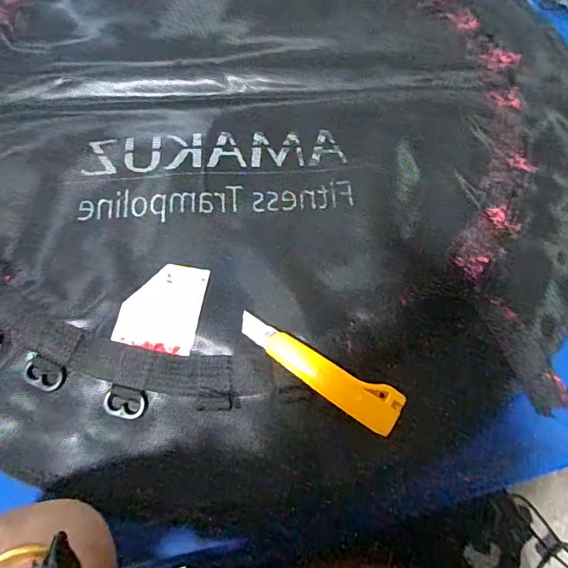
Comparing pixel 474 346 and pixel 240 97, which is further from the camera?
pixel 240 97

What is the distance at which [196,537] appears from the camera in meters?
0.425

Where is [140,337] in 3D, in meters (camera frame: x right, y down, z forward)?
(-0.140, 0.048, 0.447)

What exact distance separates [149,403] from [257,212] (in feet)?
0.725

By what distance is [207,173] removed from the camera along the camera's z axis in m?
0.507

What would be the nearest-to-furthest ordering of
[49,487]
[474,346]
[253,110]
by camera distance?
1. [49,487]
2. [474,346]
3. [253,110]

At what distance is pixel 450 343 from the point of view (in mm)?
476

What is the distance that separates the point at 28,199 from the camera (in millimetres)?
491

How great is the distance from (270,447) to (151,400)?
11.8 cm

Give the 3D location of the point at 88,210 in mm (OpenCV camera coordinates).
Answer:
(-220, -84, 491)

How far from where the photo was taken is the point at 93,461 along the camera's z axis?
1.397 feet

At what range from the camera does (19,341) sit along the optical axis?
45.0 centimetres

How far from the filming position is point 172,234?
49.4 centimetres

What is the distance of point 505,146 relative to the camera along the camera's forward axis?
53.5cm

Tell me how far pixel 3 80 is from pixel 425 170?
55.0 centimetres

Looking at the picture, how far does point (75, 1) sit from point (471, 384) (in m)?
0.732

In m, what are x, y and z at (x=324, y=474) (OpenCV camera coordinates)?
(0.035, 0.168, 0.460)

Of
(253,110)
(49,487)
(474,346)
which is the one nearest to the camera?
(49,487)

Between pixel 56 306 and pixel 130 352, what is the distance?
0.330 feet

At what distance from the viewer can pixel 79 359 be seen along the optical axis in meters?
0.445

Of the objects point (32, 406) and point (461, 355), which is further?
point (461, 355)

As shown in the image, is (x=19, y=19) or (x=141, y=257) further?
(x=19, y=19)

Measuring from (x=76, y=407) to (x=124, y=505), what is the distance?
93 millimetres
